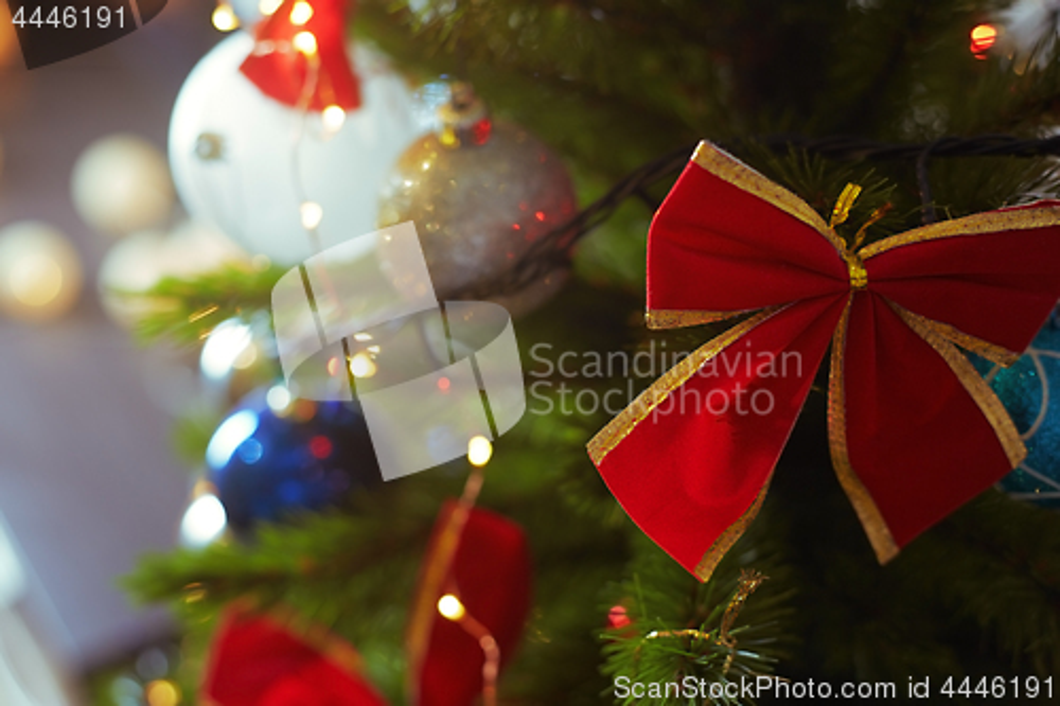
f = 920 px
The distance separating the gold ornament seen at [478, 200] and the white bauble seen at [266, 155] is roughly 76 mm.
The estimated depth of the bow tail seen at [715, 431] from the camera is 210 mm.
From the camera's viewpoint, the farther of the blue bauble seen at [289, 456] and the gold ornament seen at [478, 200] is the blue bauble.
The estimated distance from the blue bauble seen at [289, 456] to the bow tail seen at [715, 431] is 161 mm.
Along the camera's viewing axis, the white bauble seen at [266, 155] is 287 mm out.
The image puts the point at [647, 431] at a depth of 211 mm.
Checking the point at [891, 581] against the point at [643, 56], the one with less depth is the point at [891, 581].
